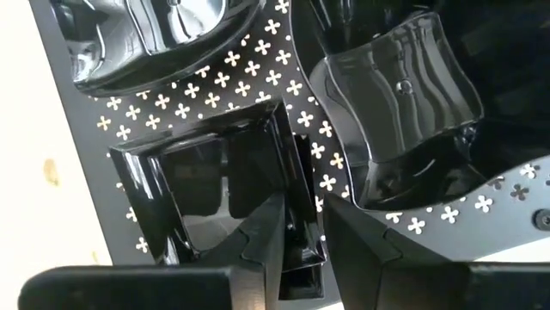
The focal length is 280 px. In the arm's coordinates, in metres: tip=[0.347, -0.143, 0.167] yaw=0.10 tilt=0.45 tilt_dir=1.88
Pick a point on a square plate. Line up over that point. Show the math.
Square plate: pixel (215, 190)
Spot straight below the gripper: (307, 200)
Error right in the picture ≈ -0.041 m
Error up in the picture ≈ 0.004 m
Picture right, in the arm's axes = (cos(yaw), sin(yaw)) = (cos(0.10), sin(0.10)) = (0.995, 0.100)
Picture up, in the arm's axes = (-sin(yaw), cos(yaw)) = (-0.100, 0.995)
Move = error right × picture right + error up × picture up = -0.041 × (0.995, 0.100) + 0.004 × (-0.100, 0.995) = (-0.041, 0.000) m
Goal = tip + move = (0.347, -0.143) + (-0.041, 0.000) = (0.306, -0.143) m
Length of the move = √((-0.041)² + 0.000²) = 0.041 m
Lined up already (within 0.02 m)? 0.041 ≥ 0.02, so no
